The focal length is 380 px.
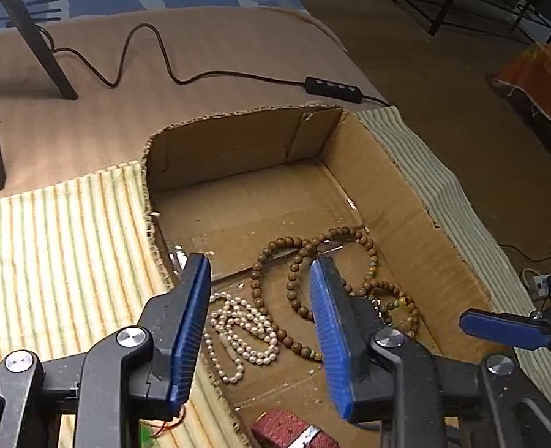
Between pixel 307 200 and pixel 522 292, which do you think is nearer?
pixel 307 200

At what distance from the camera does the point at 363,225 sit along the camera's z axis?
0.994ft

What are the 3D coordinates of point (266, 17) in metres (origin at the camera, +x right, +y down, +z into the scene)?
(-0.010, -0.291, 0.478)

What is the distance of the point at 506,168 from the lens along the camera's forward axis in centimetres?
105.2

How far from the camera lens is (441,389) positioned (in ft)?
0.220

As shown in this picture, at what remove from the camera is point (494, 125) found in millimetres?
1181

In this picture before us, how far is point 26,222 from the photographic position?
0.229 m

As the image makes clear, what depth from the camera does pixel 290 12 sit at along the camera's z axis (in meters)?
0.505

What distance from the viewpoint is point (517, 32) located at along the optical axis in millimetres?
2183

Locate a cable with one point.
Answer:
(166, 58)

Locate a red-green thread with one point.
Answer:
[146, 437]

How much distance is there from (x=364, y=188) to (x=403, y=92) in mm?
975

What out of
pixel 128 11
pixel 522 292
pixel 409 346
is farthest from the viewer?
pixel 128 11

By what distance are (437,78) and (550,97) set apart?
1.654 feet

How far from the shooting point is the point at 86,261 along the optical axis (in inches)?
9.04

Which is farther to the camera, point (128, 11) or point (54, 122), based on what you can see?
point (128, 11)

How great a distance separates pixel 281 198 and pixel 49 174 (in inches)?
7.38

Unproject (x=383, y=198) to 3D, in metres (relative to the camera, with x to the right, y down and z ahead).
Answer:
(0.083, -0.018, 0.283)

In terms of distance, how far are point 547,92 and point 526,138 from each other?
0.728ft
